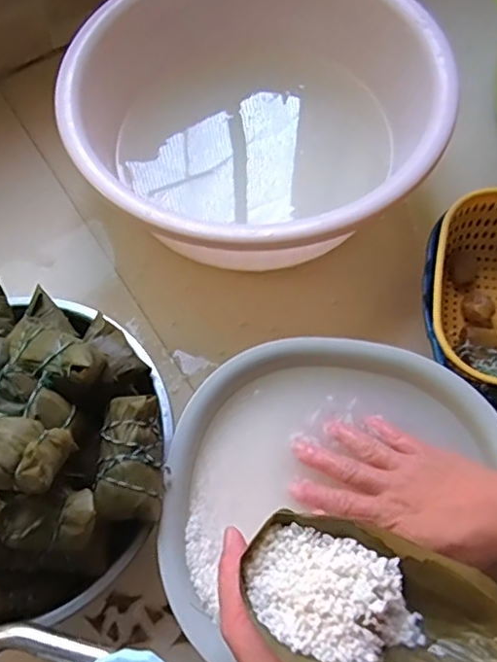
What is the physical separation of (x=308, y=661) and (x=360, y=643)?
0.031 metres

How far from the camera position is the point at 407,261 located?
669 millimetres

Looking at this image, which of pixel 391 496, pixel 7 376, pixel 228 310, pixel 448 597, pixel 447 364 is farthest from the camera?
pixel 228 310

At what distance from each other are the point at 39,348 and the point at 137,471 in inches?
4.76

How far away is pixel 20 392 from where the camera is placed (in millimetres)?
405

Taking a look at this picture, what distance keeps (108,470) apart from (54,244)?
0.767 meters

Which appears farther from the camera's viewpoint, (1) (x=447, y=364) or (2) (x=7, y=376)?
(1) (x=447, y=364)

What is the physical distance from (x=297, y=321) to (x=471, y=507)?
0.277 metres

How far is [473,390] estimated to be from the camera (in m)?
0.489

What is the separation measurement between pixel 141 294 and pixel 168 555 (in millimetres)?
297

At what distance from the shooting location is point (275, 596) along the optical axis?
350 millimetres

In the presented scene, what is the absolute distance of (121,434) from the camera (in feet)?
1.411

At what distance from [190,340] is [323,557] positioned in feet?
1.034

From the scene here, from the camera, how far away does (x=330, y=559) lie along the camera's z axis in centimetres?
36.2

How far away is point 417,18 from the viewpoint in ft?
1.986

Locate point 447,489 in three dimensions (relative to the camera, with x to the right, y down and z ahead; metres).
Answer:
(0.140, 0.112, 0.435)

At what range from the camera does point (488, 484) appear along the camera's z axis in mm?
421

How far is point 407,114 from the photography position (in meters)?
0.622

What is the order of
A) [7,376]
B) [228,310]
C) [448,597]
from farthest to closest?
[228,310] → [7,376] → [448,597]

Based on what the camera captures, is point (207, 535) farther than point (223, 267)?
No

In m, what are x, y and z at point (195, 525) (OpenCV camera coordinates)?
(-0.042, 0.151, 0.464)

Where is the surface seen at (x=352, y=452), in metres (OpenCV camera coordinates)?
(0.082, 0.096, 0.481)

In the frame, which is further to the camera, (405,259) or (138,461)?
(405,259)
